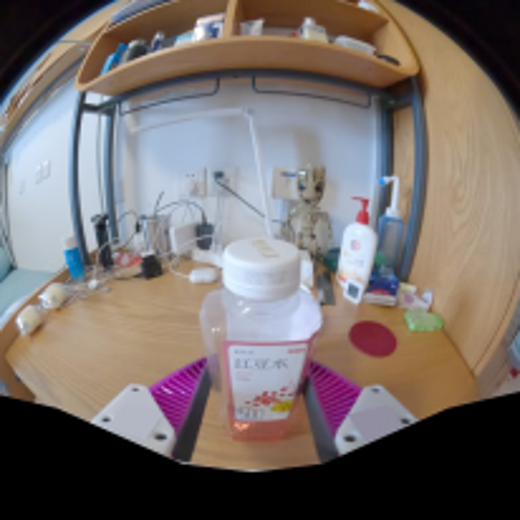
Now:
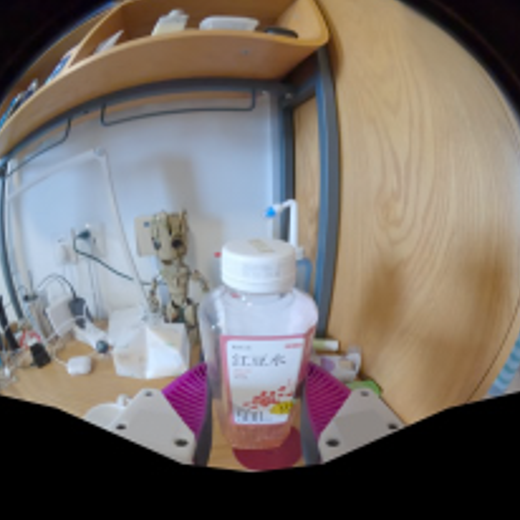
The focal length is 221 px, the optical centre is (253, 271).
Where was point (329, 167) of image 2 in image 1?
[421, 159]
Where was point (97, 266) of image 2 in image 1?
[225, 202]
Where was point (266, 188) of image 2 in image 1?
[371, 166]
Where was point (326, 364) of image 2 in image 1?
[408, 298]
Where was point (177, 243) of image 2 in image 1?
[318, 189]
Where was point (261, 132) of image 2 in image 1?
[369, 123]
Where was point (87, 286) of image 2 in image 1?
[213, 217]
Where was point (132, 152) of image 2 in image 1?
[269, 118]
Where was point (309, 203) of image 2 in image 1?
[403, 182]
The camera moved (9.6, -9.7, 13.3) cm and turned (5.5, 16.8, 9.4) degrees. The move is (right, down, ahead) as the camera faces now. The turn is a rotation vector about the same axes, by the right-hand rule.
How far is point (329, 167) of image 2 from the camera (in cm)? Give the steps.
In image 1: (421, 159)
Lens distortion: too large to triangulate
Depth ≈ 29.4 cm
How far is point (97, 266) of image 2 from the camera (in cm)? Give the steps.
In image 1: (225, 202)
Lens distortion: too large to triangulate
Depth ≈ 42.8 cm
